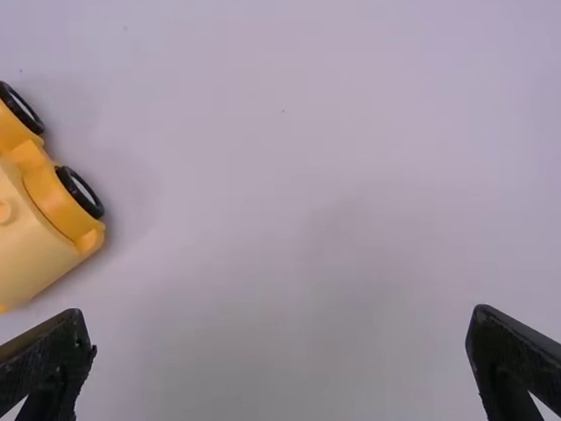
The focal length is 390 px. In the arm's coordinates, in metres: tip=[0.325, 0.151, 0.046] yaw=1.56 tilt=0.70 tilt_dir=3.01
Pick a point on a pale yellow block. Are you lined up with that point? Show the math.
Pale yellow block: pixel (12, 253)
Where the gripper would land if lowered vertically: (261, 307)
Gap right in the image ≈ -0.091 m
Gap up in the image ≈ 0.022 m
Image right, in the arm's axes = (cos(yaw), sin(yaw)) = (cos(1.56), sin(1.56)) = (0.011, 1.000)
Image up, in the arm's axes = (-sin(yaw), cos(yaw)) = (-1.000, 0.011)
Move = gap right * image right + gap up * image up = -0.091 * (0.011, 1.000) + 0.022 * (-1.000, 0.011) = (-0.023, -0.091) m
Target = tip + move = (0.325, 0.151) + (-0.023, -0.091) = (0.302, 0.060) m
Distance to move = sqrt((-0.023)^2 + (-0.091)^2) = 0.094 m
Lined up (within 0.02 m)? 0.094 >= 0.02, so no
